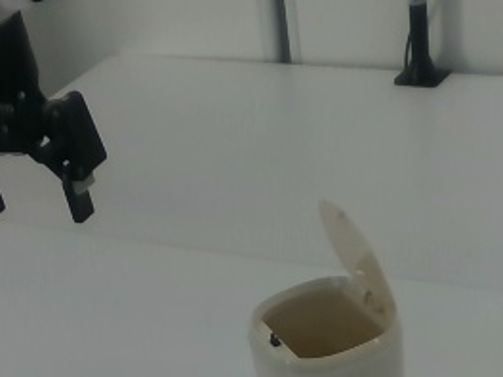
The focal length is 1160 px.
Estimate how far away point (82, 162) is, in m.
0.88
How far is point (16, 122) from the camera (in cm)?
88.9
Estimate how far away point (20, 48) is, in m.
0.86
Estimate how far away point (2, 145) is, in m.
0.91
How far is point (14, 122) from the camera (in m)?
0.89
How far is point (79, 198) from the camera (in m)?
0.91
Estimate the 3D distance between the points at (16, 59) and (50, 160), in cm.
8.1
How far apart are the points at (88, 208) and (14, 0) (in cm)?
17.0
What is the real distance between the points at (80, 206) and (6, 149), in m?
0.07
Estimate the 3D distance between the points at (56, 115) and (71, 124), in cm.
1.3
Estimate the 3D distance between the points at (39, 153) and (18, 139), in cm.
1.9
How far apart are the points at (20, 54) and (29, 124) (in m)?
0.05
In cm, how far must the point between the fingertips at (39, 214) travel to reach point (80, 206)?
5.3
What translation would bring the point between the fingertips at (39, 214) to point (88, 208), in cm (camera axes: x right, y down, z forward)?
4.6, -0.1, -3.5
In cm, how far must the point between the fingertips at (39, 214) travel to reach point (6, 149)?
6.6
